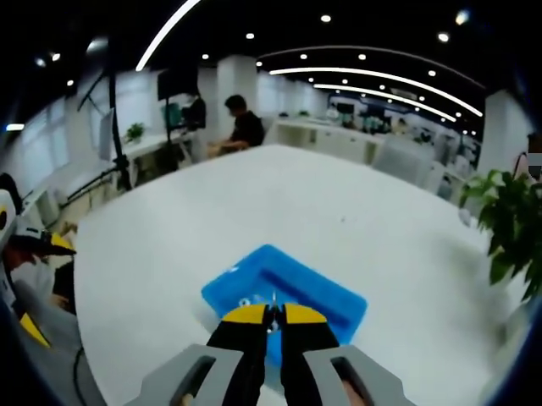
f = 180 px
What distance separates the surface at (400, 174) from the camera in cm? 104.0
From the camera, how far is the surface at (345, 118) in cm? 429.2
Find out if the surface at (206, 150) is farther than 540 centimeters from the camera No
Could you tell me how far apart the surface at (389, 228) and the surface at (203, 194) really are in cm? 52.5
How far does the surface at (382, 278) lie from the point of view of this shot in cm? 26.7
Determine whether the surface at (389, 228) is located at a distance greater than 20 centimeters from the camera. Yes
